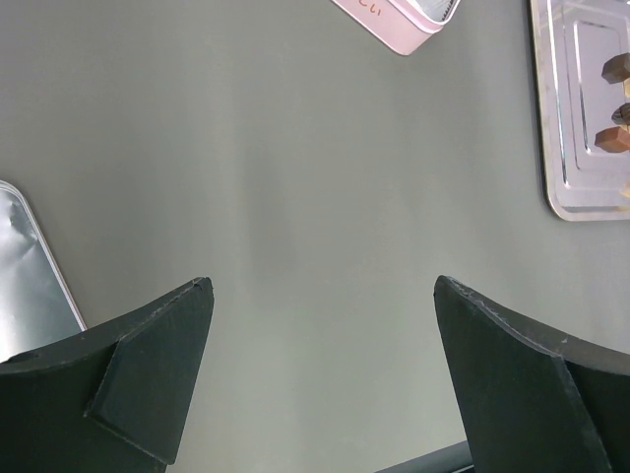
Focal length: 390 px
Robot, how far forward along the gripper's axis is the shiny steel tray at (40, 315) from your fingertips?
The shiny steel tray at (40, 315): 0.045 m.
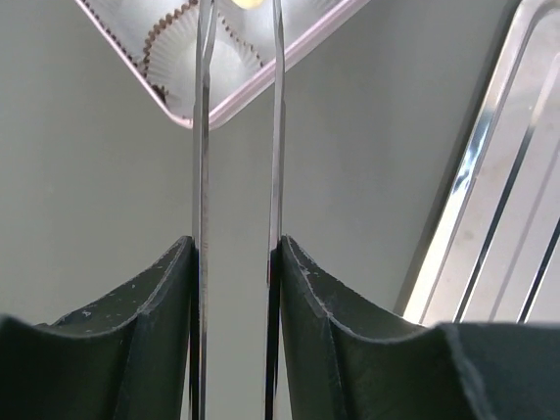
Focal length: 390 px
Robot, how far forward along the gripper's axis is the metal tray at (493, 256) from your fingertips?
The metal tray at (493, 256): 0.058 m.
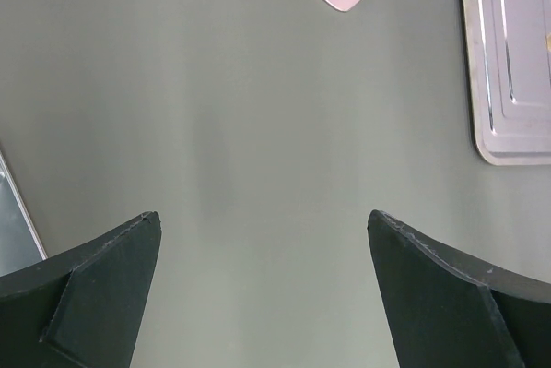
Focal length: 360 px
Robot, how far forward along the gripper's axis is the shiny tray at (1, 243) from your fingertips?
The shiny tray at (1, 243): 0.051 m.
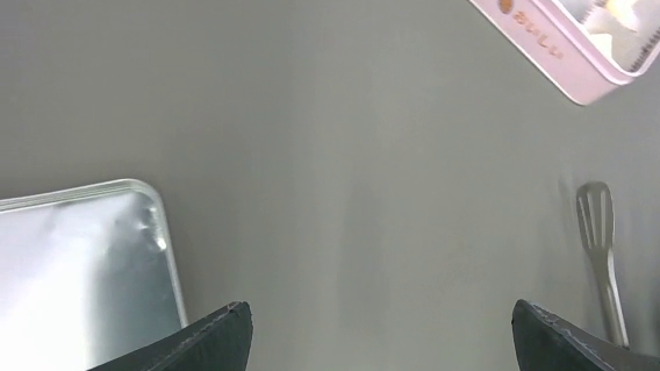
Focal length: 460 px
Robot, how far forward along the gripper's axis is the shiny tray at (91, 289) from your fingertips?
The shiny tray at (91, 289): 0.089 m.
